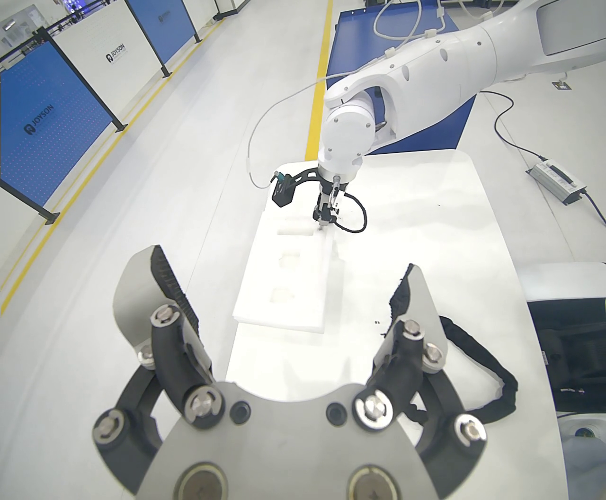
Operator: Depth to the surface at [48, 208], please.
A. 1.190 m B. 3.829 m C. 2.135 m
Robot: C
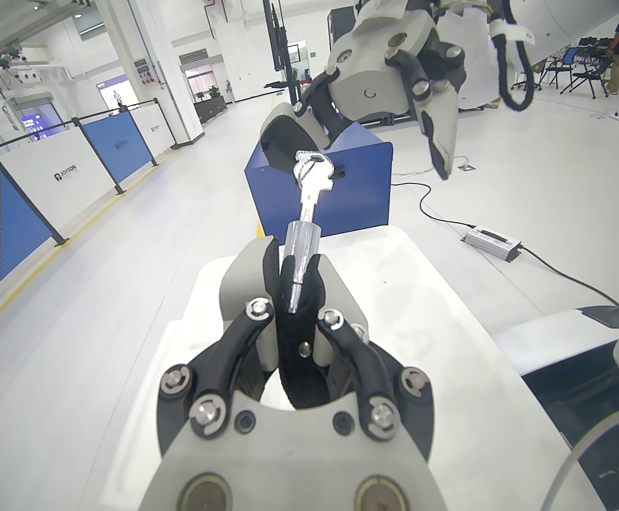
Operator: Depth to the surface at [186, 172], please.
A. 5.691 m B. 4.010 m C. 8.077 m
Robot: B
